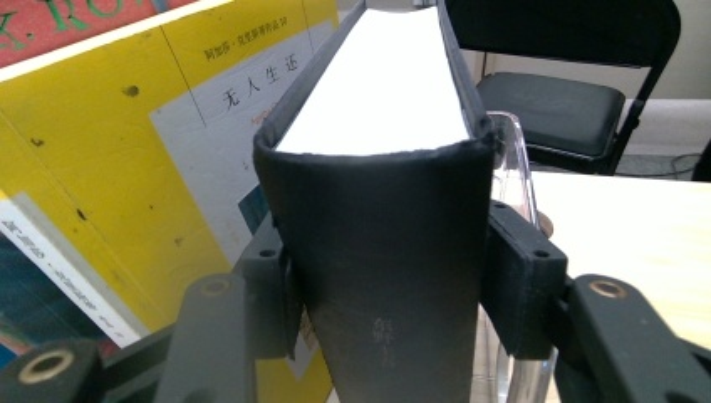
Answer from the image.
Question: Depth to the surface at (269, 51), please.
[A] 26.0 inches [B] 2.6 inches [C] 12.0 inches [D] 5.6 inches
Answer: [D] 5.6 inches

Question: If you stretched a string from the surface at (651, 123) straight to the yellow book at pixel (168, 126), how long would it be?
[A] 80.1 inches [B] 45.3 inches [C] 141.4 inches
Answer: [A] 80.1 inches

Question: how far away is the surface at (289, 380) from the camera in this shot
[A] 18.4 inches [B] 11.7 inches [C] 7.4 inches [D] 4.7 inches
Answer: [C] 7.4 inches

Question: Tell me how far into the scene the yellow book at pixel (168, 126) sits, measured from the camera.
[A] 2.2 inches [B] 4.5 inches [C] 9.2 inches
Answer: [B] 4.5 inches

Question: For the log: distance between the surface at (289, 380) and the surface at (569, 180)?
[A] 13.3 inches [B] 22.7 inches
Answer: [A] 13.3 inches

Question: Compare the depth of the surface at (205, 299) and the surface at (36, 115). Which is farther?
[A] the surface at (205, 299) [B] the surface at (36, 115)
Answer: [B] the surface at (36, 115)

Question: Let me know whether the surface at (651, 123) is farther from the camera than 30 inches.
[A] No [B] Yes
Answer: [B] Yes

